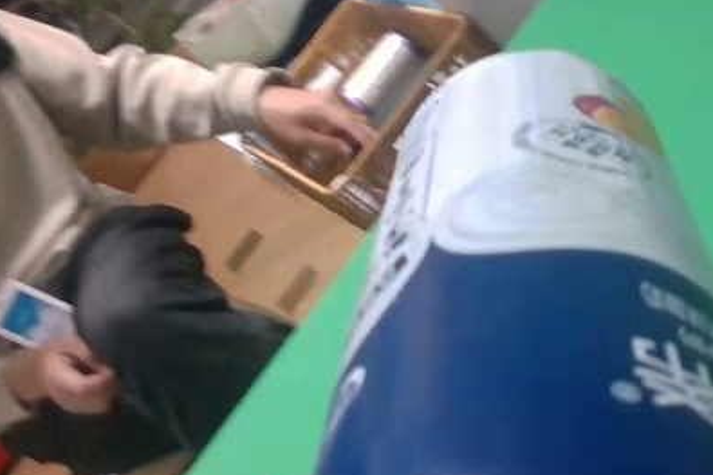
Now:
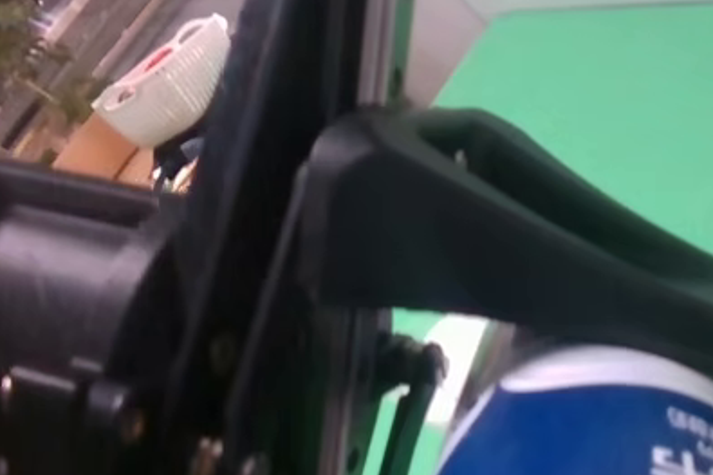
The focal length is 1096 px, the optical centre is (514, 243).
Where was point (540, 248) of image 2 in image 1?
moved
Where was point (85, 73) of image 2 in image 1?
[167, 7]
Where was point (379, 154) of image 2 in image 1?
moved
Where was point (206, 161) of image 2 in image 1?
moved
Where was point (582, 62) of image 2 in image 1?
out of view
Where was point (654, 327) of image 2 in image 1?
moved
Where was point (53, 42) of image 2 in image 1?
out of view
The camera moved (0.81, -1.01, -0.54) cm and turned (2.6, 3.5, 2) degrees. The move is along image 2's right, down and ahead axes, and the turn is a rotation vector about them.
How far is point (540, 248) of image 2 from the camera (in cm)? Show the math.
Same point in image 1: it moved, so can't triangulate
Depth ≈ 14.3 cm
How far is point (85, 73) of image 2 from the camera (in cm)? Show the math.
Same point in image 1: (167, 7)
Lens distortion: small
Without the rotation = (167, 7) rotated by (-2.6, -3.5, -2) degrees = (88, 68)
Shift in y = 68 - 73 = -5 px, too small to triangulate
Depth ≈ 396.1 cm
